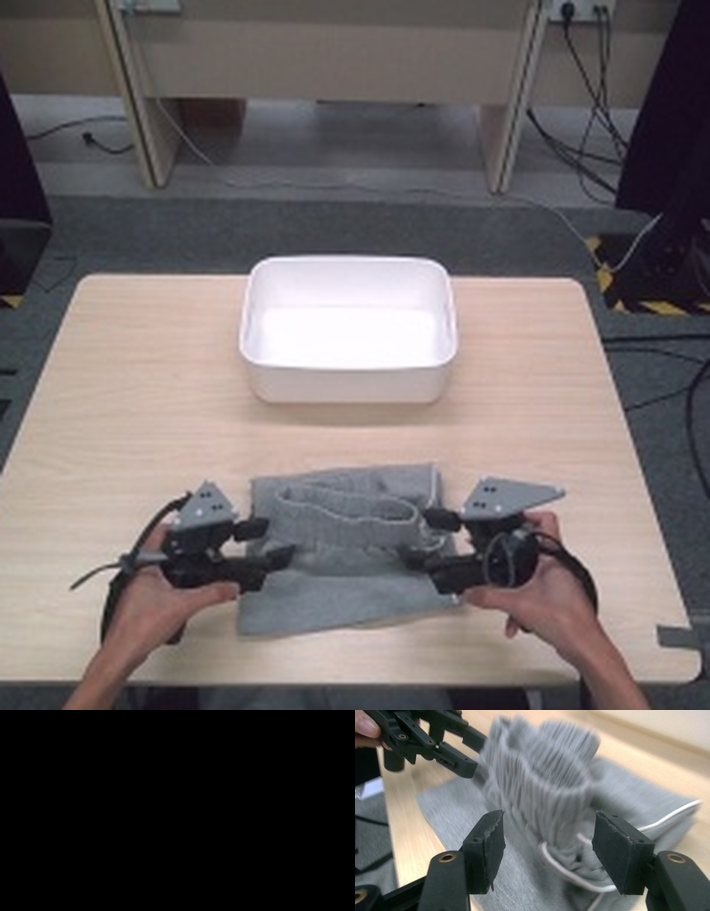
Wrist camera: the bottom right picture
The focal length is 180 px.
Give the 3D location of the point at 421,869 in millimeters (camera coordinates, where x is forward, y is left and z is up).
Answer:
(182, 111, -60)

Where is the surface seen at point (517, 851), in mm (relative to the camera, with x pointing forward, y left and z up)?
(169, 13, -38)

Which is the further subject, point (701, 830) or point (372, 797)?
point (372, 797)

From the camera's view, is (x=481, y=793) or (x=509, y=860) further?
(x=481, y=793)

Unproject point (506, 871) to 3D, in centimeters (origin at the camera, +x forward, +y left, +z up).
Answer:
(16.1, 2.3, -5.5)

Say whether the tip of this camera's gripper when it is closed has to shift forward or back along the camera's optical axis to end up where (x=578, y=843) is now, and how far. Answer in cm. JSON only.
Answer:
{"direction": "forward", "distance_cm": 4.1}

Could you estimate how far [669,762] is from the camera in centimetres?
21.7

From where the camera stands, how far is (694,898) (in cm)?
4.9

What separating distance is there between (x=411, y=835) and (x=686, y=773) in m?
0.322

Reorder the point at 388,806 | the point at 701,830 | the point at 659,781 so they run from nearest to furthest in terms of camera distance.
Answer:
1. the point at 701,830
2. the point at 659,781
3. the point at 388,806

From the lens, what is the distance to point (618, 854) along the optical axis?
0.248ft

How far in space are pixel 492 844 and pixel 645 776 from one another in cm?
20.6

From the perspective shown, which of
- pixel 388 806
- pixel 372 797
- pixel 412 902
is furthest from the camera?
pixel 372 797

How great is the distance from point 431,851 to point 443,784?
0.107 metres

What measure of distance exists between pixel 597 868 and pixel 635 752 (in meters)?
0.180

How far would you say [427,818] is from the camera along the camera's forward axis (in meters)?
0.224

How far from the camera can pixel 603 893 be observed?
12.2 cm

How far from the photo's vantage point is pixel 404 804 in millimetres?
247

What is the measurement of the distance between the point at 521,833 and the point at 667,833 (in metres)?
0.128

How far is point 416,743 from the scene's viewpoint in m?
0.175

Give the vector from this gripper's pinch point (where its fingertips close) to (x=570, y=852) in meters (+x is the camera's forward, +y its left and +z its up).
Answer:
(0.034, -0.022, -0.027)

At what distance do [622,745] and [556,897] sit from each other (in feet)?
0.726

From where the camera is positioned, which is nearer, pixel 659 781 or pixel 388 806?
pixel 659 781

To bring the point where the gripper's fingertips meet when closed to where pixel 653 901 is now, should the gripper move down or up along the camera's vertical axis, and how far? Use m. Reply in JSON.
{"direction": "down", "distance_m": 0.026}

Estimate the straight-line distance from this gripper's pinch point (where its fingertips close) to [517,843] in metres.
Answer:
0.069

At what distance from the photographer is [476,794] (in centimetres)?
23.6

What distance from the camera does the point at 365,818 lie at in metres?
1.176
